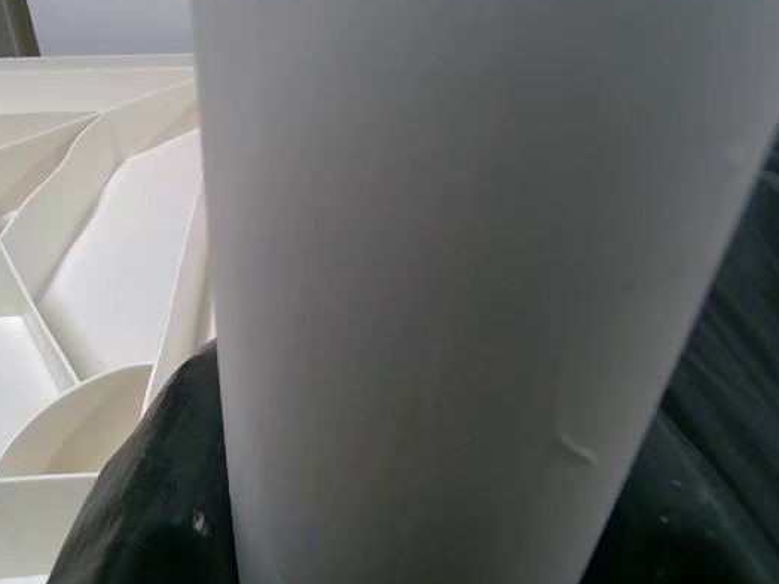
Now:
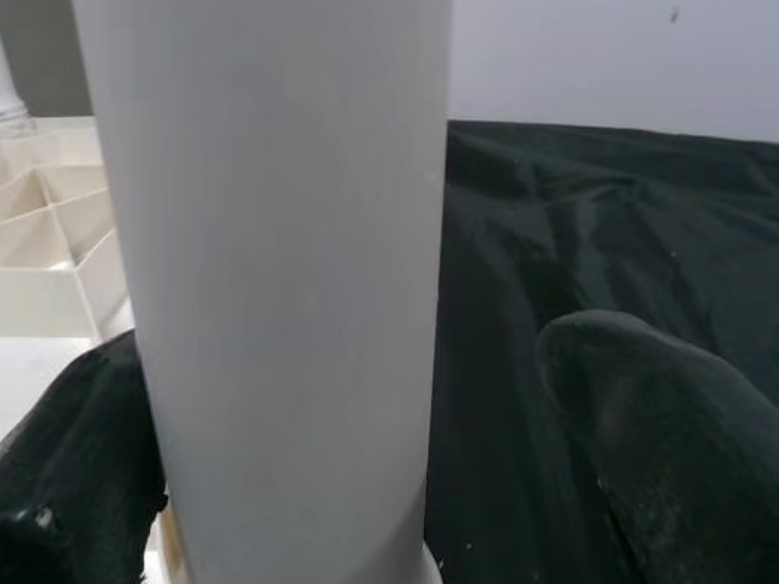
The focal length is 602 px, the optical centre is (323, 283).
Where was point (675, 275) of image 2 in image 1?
hidden
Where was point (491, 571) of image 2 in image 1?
hidden
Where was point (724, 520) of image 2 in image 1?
on the gripper
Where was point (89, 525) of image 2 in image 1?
on the gripper
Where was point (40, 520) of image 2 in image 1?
on the gripper
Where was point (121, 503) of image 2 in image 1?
on the gripper
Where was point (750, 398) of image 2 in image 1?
on the gripper
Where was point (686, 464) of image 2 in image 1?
on the gripper
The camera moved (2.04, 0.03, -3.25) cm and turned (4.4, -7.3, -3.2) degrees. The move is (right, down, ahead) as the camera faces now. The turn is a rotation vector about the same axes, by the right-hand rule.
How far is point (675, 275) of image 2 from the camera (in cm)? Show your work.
Match in image 1: hidden, so can't triangulate
Depth by eye ~ 30.3 cm
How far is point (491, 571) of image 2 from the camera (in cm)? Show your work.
Match in image 1: hidden, so can't triangulate
Depth by eye ~ 15.0 cm
